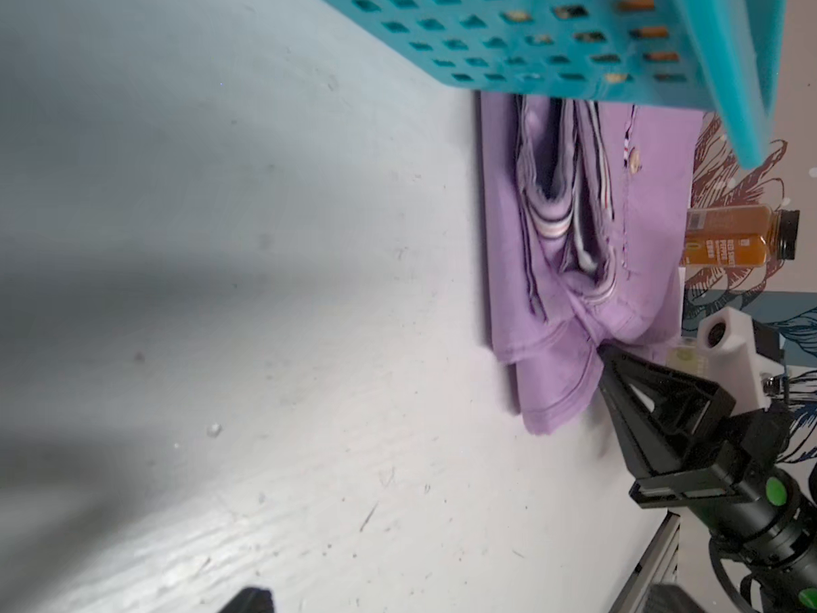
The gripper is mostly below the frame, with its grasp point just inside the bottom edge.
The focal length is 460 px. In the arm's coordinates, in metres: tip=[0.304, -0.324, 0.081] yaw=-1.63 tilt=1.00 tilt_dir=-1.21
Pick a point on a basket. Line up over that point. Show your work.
Basket: pixel (634, 25)
Going straight down, the gripper lands at: (280, 514)
Offset right in the picture: about 0.034 m
Offset up in the picture: about 0.113 m
Picture right, in the arm's axes = (cos(yaw), sin(yaw)) = (cos(-1.63), sin(-1.63)) = (-0.059, -0.998)
Picture up, in the arm's axes = (-sin(yaw), cos(yaw)) = (0.998, -0.059)
Move = offset right * picture right + offset up * picture up = 0.034 * (-0.059, -0.998) + 0.113 * (0.998, -0.059) = (0.111, -0.041) m
Goal = tip + move = (0.304, -0.324) + (0.111, -0.041) = (0.415, -0.365) m
Distance to move = sqrt(0.111^2 + (-0.041)^2) = 0.118 m
Lined up to begin with (within 0.02 m)? 0.118 >= 0.02, so no
